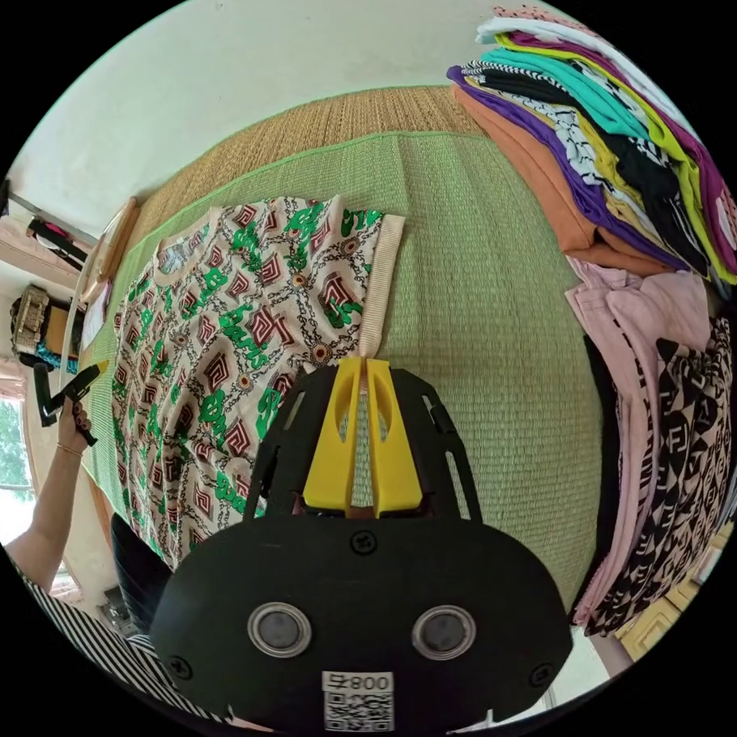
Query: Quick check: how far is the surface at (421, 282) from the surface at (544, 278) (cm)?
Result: 14.0
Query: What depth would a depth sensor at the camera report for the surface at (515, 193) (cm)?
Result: 20.6
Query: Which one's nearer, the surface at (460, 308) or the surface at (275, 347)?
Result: surface at (460, 308)
